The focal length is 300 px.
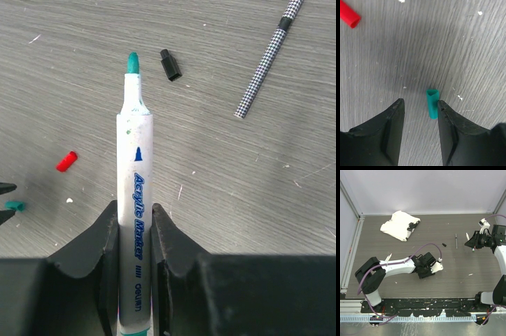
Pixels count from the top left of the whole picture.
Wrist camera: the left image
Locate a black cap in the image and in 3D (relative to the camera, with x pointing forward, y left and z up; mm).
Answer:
[168,64], at (319, -1, 109)

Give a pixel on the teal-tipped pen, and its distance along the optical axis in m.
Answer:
[134,140], 0.102 m

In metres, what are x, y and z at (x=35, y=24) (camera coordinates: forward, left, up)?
(0.422, 0.191, 0.207)

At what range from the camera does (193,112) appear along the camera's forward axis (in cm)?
31.7

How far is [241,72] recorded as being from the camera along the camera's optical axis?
0.981ft

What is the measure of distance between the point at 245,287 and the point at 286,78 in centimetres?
28.4

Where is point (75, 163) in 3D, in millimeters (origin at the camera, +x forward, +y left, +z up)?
(380, 119, 6)

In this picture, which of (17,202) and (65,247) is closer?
(65,247)

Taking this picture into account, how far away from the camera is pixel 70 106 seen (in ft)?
1.270

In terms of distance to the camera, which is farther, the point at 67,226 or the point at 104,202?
the point at 67,226

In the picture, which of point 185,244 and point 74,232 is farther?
point 74,232

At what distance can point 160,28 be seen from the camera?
33.7 centimetres

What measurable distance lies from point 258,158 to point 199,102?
0.270ft

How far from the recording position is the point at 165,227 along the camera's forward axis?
0.106 metres

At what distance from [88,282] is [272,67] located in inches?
11.18

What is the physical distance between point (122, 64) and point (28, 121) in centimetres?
16.9

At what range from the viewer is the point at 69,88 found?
390 mm

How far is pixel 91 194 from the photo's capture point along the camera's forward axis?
367mm

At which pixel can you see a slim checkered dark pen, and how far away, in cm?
(267, 62), 28.4 cm

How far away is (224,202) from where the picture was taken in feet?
0.984
